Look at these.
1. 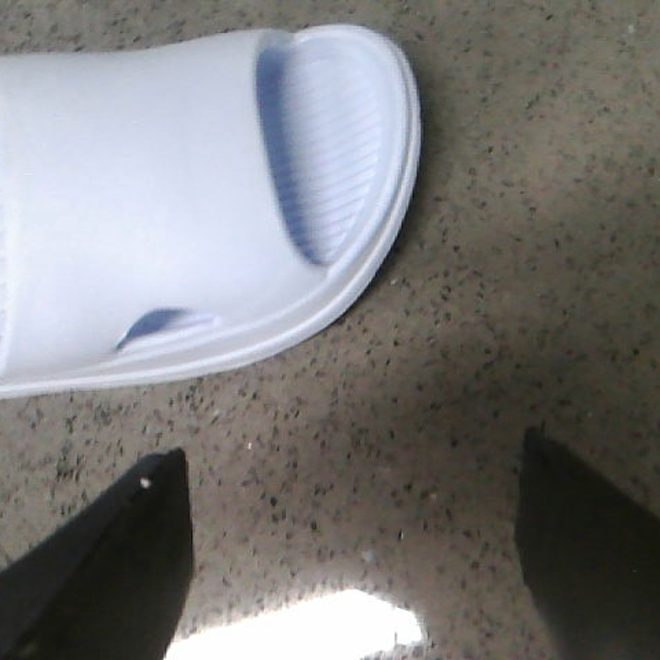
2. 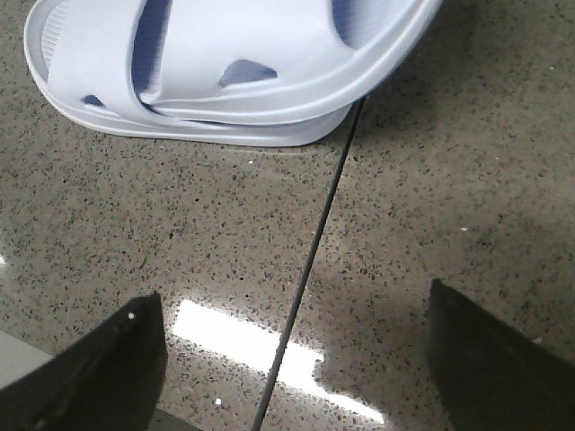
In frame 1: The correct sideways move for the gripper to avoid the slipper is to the right.
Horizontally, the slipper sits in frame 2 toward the left.
